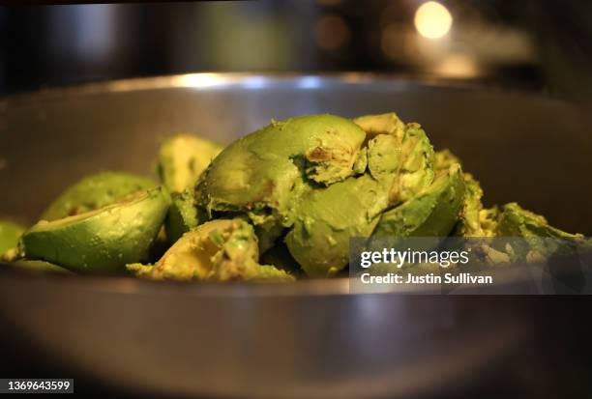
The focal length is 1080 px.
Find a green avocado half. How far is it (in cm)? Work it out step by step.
Location: (279, 167)
Edges: (197, 204), (362, 130)
Size in pixels = √((362 - 197)² + (204 - 130)²) = 181 px
Physical size ≈ 8.5 cm
Depth = focal length · physical size / size in pixels = 1080 · 8.5 / 181 = 50.7 cm
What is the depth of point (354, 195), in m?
0.49
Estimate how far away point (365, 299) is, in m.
0.41
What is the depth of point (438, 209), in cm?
48.8
